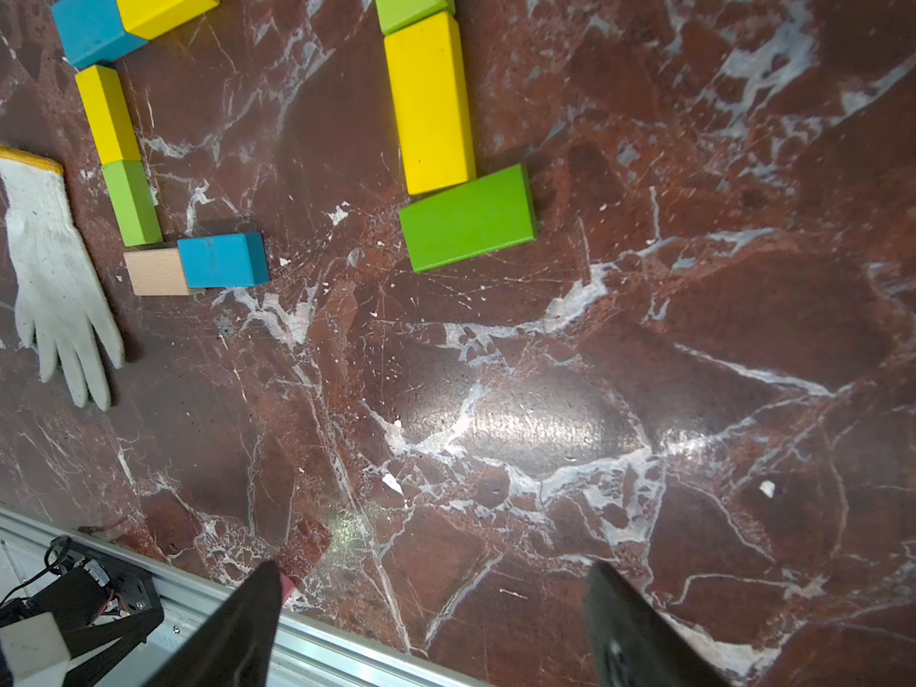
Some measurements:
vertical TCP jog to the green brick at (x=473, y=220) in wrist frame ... Up 5.8 centimeters.
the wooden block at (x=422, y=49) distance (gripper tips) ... 18.2 centimeters.
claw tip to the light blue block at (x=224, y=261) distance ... 22.2 centimeters.
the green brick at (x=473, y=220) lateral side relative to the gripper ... Right.
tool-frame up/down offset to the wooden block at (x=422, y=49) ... Up 12.0 centimeters.
